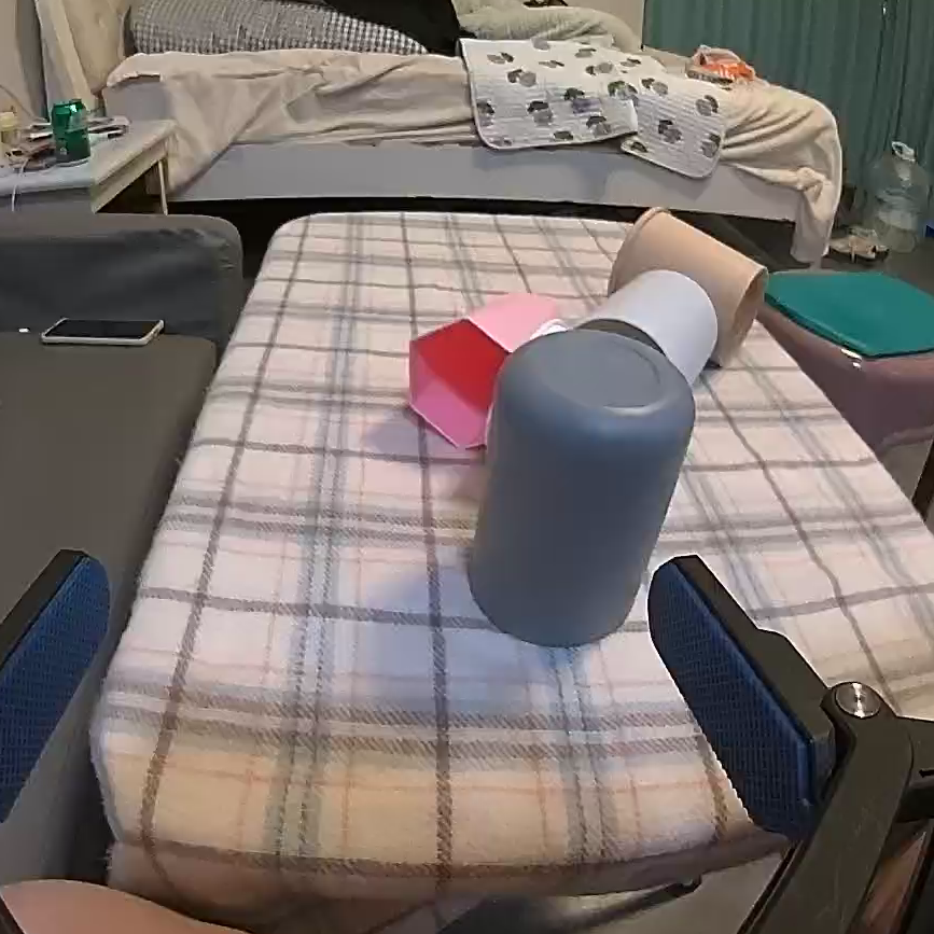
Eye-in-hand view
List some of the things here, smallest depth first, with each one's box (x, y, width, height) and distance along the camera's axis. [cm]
blue-gray cup: [468, 329, 227, 316], 18.6 cm
white cup: [583, 268, 136, 116], 32.9 cm
beige cup: [608, 208, 158, 157], 36.5 cm
smartphone: [40, 318, 124, 29], 84.5 cm
green can: [50, 99, 40, 64], 98.2 cm
clear water jug: [860, 141, 71, 111], 210.6 cm

